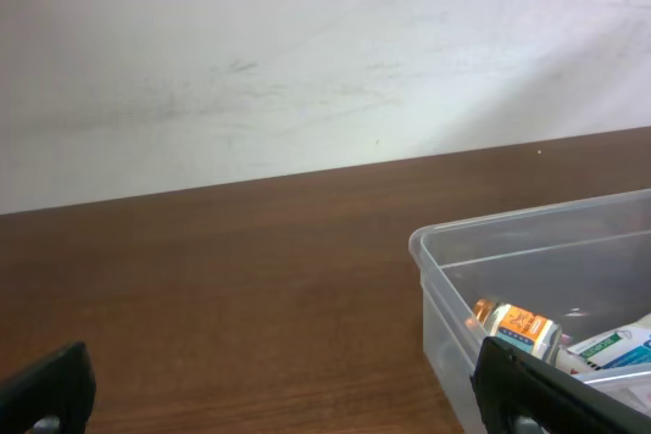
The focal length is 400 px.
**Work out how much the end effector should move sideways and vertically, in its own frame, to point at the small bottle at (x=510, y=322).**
right 15 cm / down 10 cm

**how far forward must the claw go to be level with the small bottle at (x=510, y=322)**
roughly 13 cm

